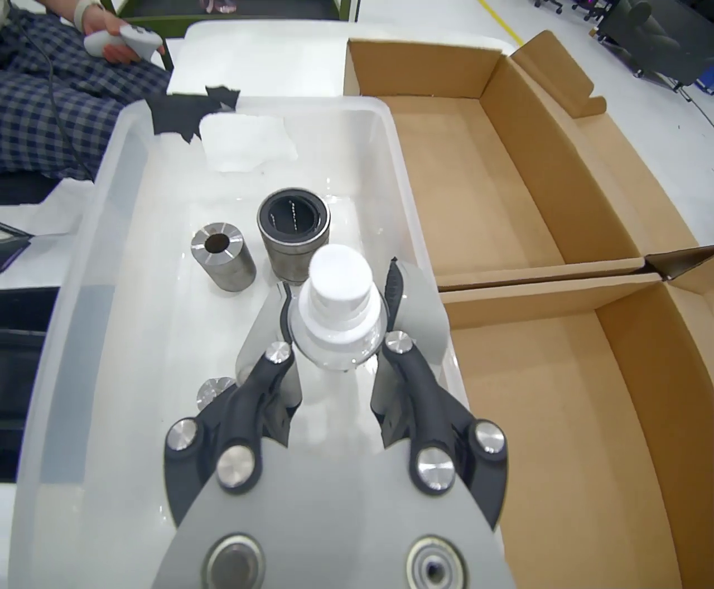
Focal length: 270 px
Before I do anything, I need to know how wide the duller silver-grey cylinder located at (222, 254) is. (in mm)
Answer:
38 mm, roughly.
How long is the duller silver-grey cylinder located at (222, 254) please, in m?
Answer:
I'd guess 0.060 m.
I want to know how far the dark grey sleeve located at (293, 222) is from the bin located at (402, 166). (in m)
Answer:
Just about 0.094 m.
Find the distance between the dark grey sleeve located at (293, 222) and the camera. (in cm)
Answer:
21.6 cm, roughly.
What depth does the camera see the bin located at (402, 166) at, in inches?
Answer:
About 7.1 in.
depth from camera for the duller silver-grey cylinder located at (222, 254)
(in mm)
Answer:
The duller silver-grey cylinder located at (222, 254) sits about 195 mm away.
